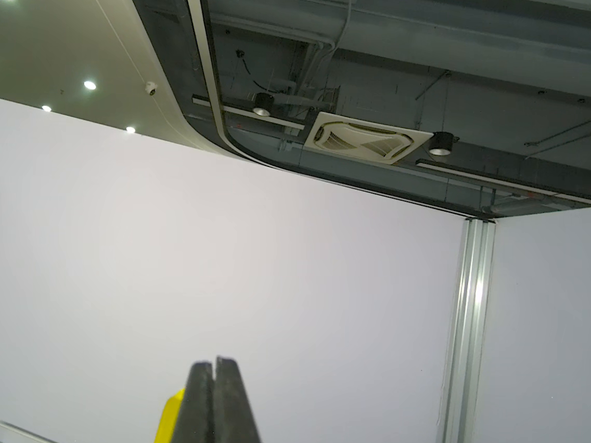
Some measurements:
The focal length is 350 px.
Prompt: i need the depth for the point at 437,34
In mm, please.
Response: 2411 mm

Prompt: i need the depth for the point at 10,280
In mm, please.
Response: 546 mm

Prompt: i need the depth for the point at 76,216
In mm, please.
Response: 572 mm

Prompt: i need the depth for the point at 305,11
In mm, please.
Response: 2350 mm

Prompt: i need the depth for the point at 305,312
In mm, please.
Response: 625 mm

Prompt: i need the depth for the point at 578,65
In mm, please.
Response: 2498 mm

